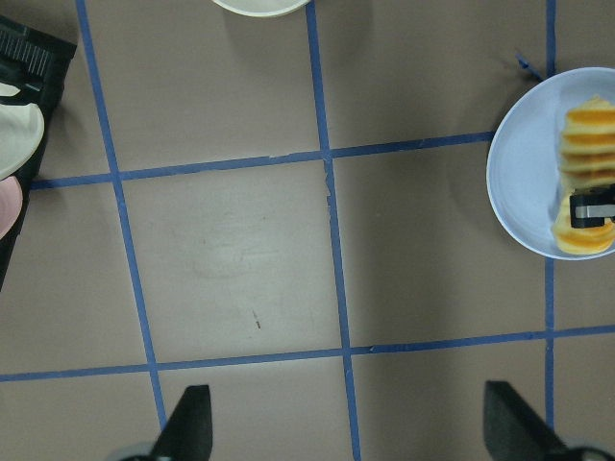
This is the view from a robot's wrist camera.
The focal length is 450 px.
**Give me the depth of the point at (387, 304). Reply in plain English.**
52.7 centimetres, roughly.

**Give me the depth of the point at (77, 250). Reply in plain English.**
52.6 centimetres, roughly.

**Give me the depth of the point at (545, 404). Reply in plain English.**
54.7 centimetres, roughly.

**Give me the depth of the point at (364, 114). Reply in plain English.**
48.2 centimetres, roughly.

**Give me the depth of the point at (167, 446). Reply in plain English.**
11.1 centimetres, roughly.

